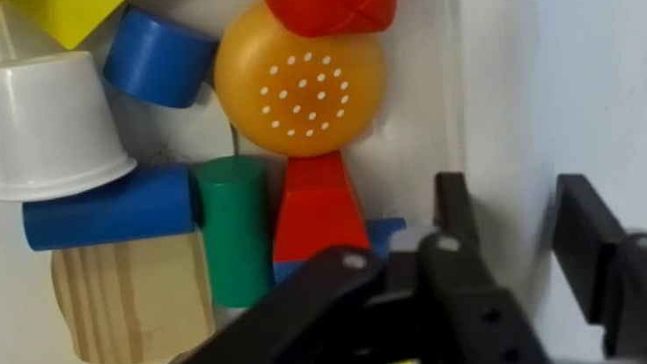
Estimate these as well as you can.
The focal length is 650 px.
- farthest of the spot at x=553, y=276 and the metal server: not visible
- greater camera distance (the spot at x=420, y=140, the spot at x=452, y=260): the spot at x=420, y=140
- pixel of the green cylinder: x=235, y=234
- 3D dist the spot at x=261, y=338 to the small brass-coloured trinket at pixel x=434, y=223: no small brass-coloured trinket in view
- nearer of the spot at x=509, y=252 and the orange dome: the spot at x=509, y=252
- pixel of the white cup: x=53, y=125
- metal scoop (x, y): no metal scoop visible
